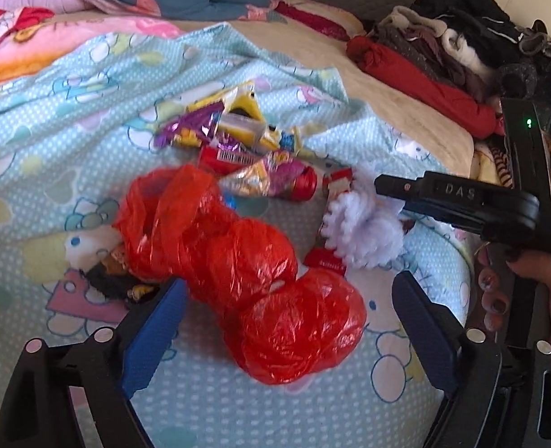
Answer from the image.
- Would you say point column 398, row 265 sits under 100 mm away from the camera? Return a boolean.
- False
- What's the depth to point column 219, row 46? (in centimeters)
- 39.4 cm.
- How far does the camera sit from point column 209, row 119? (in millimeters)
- 216 mm.
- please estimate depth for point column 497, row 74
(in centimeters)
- 58.9 cm.
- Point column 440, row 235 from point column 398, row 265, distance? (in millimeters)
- 92 mm.
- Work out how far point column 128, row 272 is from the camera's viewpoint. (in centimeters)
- 12.4 cm.
